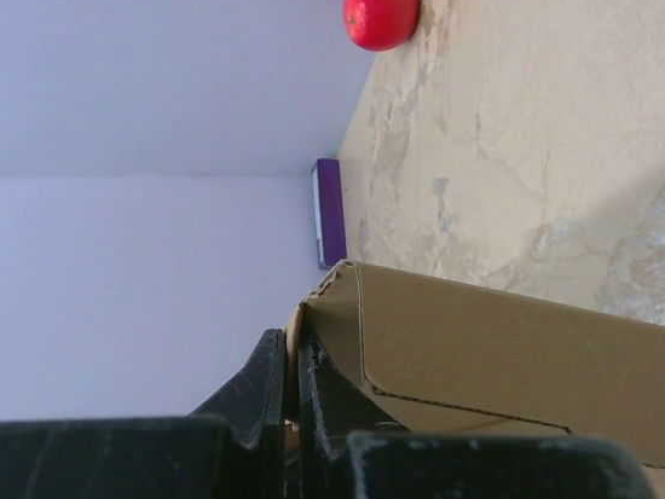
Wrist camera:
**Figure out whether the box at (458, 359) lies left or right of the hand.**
Right.

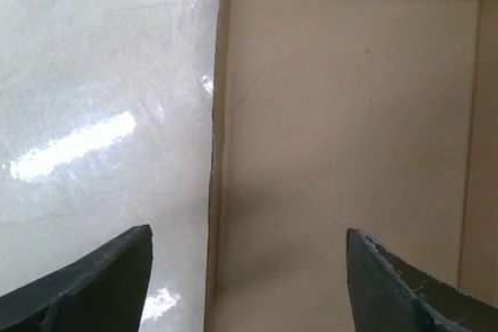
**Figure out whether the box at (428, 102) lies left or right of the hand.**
Right.

